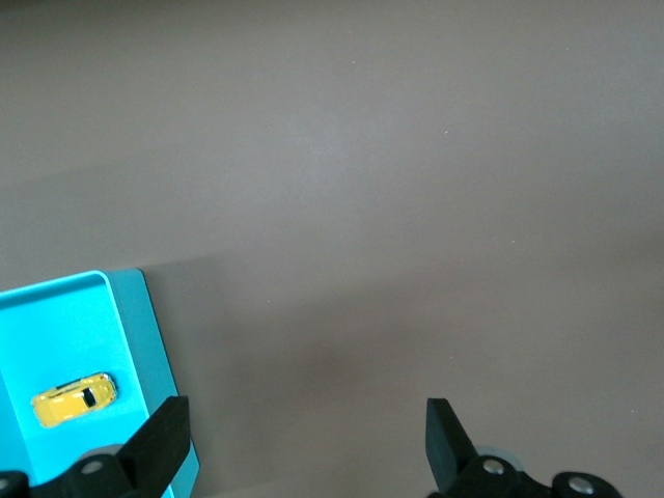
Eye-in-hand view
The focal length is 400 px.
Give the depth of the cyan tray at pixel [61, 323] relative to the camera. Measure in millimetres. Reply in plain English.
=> From the lens, the cyan tray at pixel [61, 323] is about 542 millimetres away.
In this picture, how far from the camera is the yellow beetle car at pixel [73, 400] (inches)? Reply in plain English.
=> From where the picture was taken, the yellow beetle car at pixel [73, 400] is about 20.4 inches away.
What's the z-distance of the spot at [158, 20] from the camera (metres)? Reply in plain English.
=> Looking through the camera, the spot at [158, 20] is about 0.507 metres away.
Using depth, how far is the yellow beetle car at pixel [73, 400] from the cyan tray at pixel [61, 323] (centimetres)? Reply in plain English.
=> Measured point to point, the yellow beetle car at pixel [73, 400] and the cyan tray at pixel [61, 323] are 10.5 centimetres apart.
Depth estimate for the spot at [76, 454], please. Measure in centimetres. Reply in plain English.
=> From the lens, the spot at [76, 454] is about 56.3 centimetres away.
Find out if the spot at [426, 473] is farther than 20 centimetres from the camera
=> Yes
